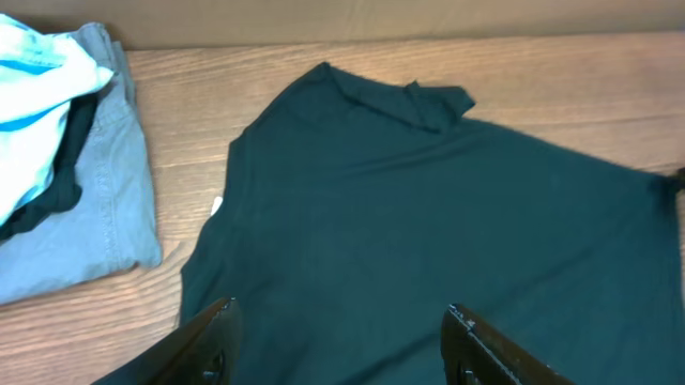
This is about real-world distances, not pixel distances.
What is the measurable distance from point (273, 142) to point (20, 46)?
240 millimetres

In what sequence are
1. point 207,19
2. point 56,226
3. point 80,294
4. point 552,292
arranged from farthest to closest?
point 552,292 → point 207,19 → point 80,294 → point 56,226

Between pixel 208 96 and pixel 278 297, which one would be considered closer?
pixel 278 297

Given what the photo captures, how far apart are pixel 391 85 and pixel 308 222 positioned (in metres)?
0.23

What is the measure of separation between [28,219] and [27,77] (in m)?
0.12

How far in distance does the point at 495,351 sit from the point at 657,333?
1.857ft

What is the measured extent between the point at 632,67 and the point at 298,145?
24.14 inches

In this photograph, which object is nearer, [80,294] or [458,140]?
[80,294]

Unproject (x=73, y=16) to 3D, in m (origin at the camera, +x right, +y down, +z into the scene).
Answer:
(-0.292, -0.192, 0.372)

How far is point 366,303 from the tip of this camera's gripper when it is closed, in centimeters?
31.5

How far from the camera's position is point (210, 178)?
0.41 meters

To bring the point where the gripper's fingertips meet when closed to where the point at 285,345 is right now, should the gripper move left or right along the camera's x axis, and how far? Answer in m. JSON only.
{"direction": "left", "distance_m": 0.061}

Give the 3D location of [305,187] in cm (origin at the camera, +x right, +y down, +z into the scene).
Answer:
(-4.7, -0.7, 42.5)

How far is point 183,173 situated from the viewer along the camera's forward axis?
15.89 inches

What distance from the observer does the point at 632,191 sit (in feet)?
1.70

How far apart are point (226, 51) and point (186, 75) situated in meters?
0.06

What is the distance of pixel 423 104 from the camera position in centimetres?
49.2

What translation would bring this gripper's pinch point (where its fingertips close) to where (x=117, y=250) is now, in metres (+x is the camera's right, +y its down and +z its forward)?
(-0.211, 0.020, 0.227)

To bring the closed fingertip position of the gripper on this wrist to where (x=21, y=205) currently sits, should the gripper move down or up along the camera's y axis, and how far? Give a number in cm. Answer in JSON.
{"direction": "up", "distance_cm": 2.3}

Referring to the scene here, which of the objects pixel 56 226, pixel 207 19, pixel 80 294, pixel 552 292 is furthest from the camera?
pixel 552 292

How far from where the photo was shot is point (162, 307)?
14.01 inches

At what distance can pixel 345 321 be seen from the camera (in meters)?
0.39

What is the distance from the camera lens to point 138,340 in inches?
13.49

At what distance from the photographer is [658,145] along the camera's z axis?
560 millimetres

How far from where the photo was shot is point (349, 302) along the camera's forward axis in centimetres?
39.3

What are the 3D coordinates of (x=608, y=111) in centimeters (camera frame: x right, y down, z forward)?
(43.3, -13.4, 56.3)
